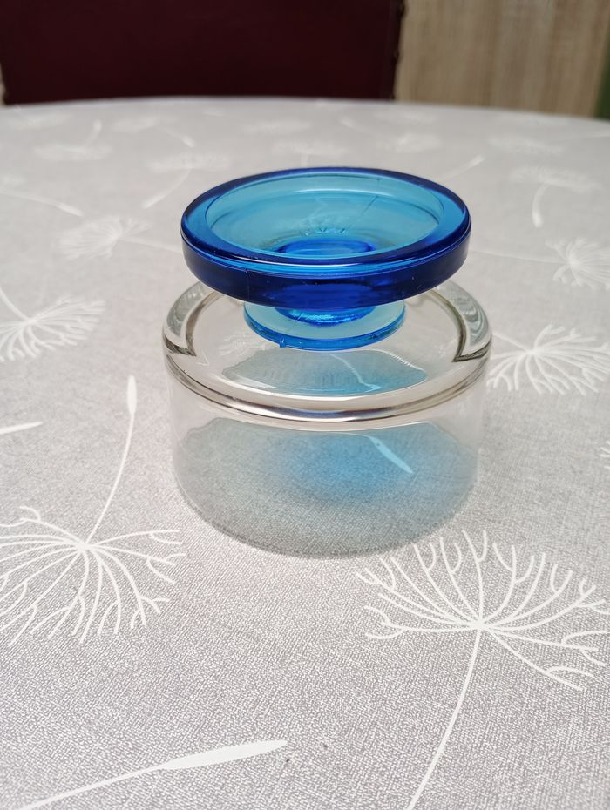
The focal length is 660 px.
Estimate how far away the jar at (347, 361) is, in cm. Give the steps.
Edge pixels: (325, 166), (325, 557)
Actual size ≈ 11.3 cm
Apparent size = 557 - 166 = 391 px
Distance from the camera = focal length · actual size / apparent size = 660 · 11.3 / 391 = 19.1 cm
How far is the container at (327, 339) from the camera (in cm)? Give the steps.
Edge pixels: (327, 166), (327, 557)
Actual size ≈ 11.3 cm
Apparent size = 557 - 166 = 391 px
Distance from the camera = focal length · actual size / apparent size = 660 · 11.3 / 391 = 19.1 cm
